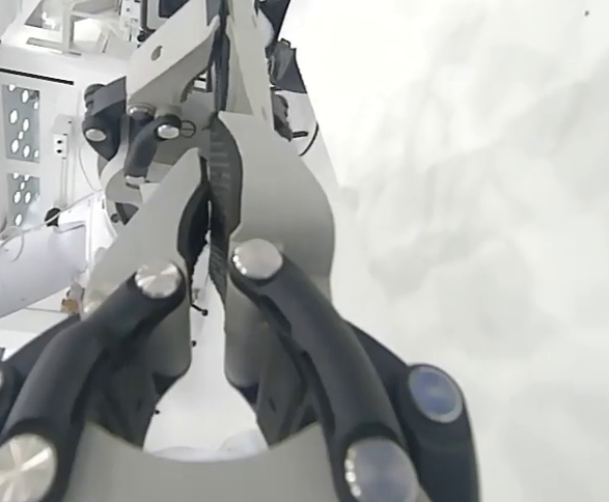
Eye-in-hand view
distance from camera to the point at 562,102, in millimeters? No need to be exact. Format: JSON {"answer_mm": 210}
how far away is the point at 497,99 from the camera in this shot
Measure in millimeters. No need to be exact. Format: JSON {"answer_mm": 241}
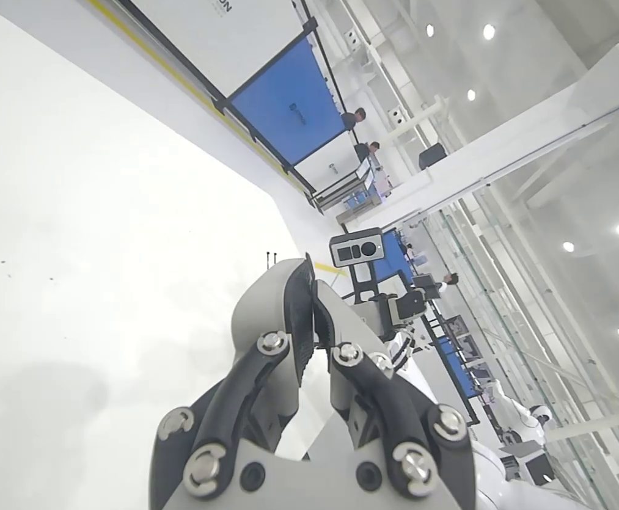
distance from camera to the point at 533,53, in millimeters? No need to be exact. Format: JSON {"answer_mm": 2907}
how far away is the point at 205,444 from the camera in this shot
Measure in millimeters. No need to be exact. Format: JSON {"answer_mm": 58}
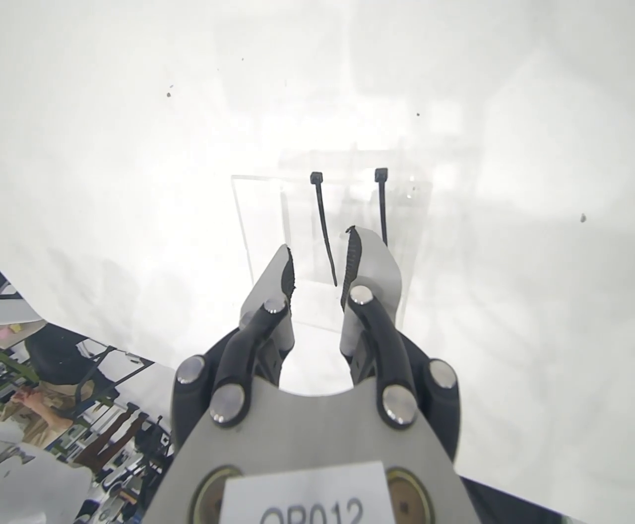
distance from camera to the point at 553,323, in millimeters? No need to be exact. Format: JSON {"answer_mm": 133}
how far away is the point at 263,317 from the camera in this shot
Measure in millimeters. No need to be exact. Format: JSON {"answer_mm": 83}
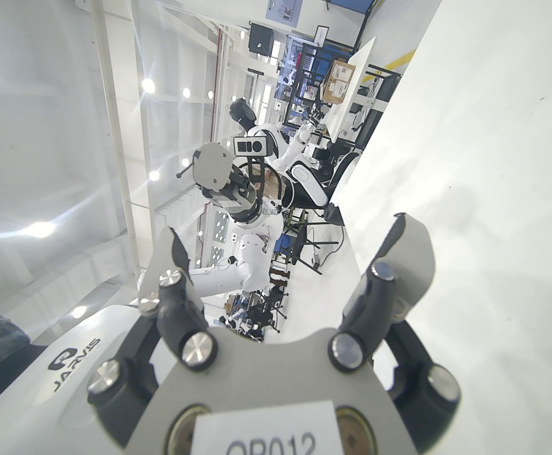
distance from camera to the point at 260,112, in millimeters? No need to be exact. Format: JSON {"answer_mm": 5425}
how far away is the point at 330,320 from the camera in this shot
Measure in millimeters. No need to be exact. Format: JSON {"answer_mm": 1989}
